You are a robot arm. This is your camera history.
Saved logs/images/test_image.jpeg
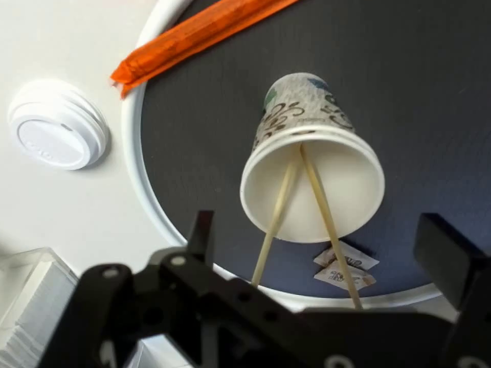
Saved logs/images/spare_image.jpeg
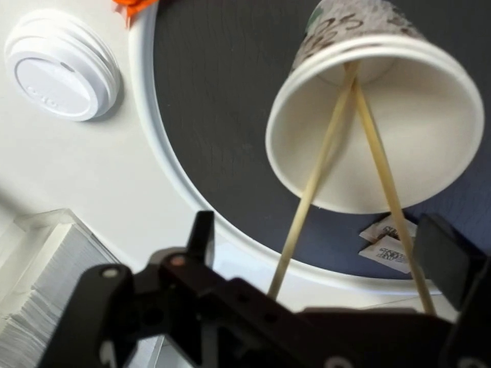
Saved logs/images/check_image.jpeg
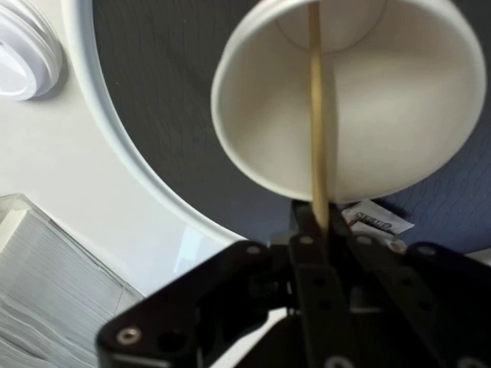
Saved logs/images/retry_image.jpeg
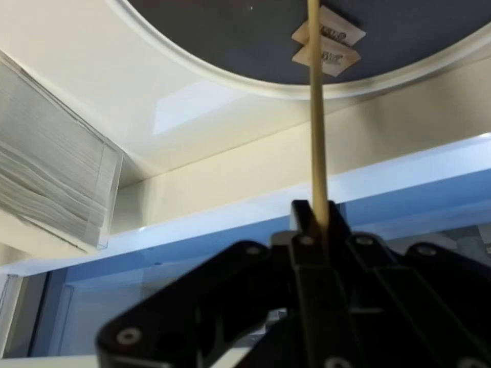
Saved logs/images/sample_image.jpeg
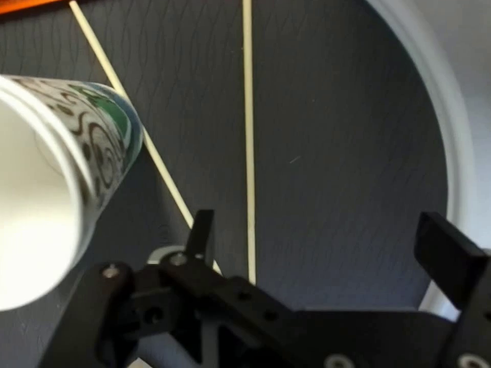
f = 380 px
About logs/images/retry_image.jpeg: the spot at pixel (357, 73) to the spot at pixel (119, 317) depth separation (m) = 0.358
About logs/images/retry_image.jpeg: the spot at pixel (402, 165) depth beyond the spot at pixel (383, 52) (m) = 0.095
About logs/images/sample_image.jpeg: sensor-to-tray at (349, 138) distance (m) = 0.256
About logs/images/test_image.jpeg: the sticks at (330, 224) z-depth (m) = 0.239
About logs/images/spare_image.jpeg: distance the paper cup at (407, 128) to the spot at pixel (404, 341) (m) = 0.126
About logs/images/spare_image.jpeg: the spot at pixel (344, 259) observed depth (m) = 0.419
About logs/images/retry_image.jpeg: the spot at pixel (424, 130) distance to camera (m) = 0.485
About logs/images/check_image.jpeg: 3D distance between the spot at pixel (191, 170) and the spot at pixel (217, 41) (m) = 0.128
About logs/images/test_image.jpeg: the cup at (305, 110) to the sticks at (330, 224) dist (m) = 0.074
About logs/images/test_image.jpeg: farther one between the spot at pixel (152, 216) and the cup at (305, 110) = spot at pixel (152, 216)
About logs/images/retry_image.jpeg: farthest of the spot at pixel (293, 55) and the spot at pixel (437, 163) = spot at pixel (437, 163)
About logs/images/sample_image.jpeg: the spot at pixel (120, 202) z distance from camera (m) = 0.258
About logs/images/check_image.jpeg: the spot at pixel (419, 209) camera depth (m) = 0.344
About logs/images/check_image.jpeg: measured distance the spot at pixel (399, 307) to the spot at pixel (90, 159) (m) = 0.346
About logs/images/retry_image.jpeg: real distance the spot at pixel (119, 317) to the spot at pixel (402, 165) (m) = 0.495
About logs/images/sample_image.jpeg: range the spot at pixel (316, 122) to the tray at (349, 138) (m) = 0.026
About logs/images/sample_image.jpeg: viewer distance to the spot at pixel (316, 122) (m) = 0.251
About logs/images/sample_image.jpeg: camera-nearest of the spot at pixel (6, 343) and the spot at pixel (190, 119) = spot at pixel (190, 119)
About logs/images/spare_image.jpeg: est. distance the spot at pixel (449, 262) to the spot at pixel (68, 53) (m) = 0.289
